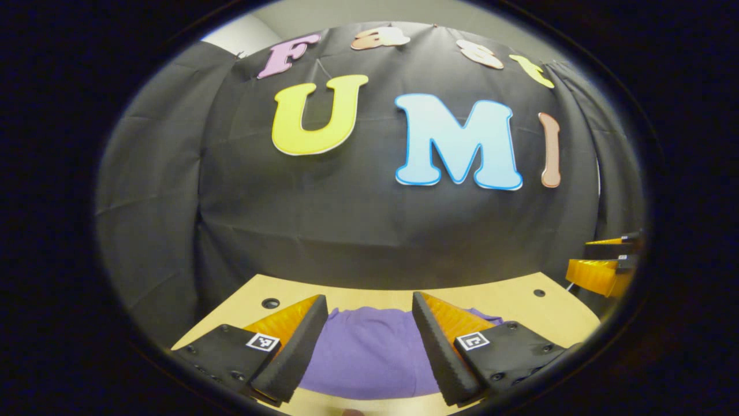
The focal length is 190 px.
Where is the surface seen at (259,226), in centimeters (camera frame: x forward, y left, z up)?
(57.5, 39.4, -5.8)

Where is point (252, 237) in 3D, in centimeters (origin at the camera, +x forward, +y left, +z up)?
(59.0, 44.4, -10.8)

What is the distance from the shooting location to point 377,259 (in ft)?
1.79

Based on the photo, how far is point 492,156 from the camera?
0.41 meters

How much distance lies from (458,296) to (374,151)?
0.55 meters

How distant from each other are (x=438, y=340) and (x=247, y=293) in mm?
603

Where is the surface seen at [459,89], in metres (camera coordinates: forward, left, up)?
(0.391, -0.272, 0.424)

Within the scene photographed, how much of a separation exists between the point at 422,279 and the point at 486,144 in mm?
505

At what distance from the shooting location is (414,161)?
0.46 m

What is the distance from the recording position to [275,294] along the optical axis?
466mm

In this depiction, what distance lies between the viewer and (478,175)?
0.43m

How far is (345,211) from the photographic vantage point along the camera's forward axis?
530 millimetres

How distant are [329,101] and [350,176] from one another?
0.972 feet

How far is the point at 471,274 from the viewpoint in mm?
525

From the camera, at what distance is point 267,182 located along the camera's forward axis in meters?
0.54

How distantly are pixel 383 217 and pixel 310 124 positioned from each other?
39.8 centimetres

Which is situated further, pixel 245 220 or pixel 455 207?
pixel 245 220

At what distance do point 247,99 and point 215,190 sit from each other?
18.20 inches

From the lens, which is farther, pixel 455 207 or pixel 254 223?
pixel 254 223

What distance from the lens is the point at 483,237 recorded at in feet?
1.59
